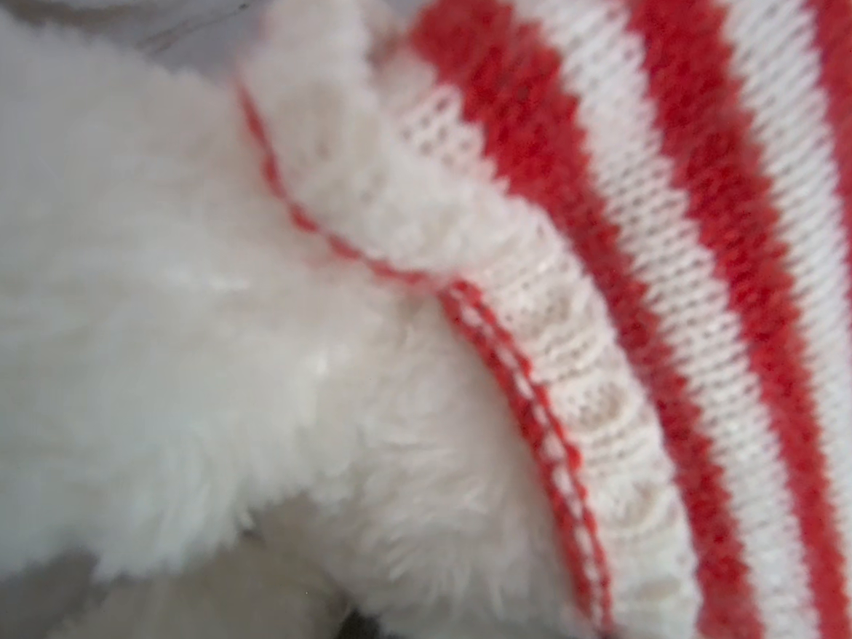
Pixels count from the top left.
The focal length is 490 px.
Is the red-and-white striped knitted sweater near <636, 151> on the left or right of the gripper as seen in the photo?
right
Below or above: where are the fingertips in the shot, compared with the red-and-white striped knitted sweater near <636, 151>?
below
